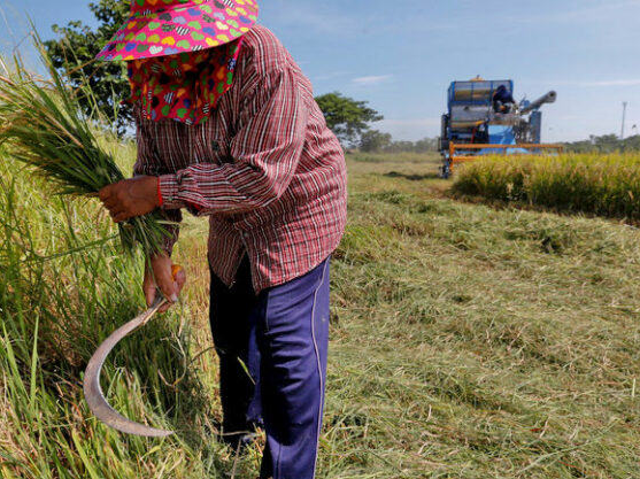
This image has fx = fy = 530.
the depth at the curved sickle blade at 97,372? (in meters) Answer in JSON.
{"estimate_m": 1.27}
